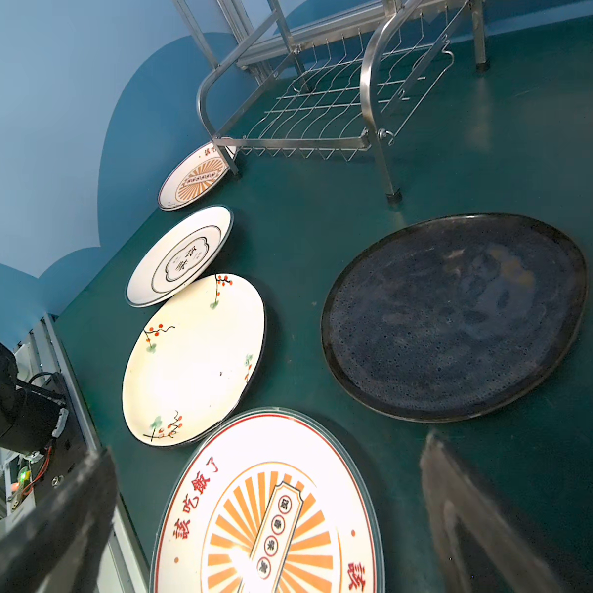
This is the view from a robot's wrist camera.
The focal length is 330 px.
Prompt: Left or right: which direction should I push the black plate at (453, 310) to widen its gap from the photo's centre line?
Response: Right

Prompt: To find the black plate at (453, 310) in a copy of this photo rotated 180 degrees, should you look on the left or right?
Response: Left

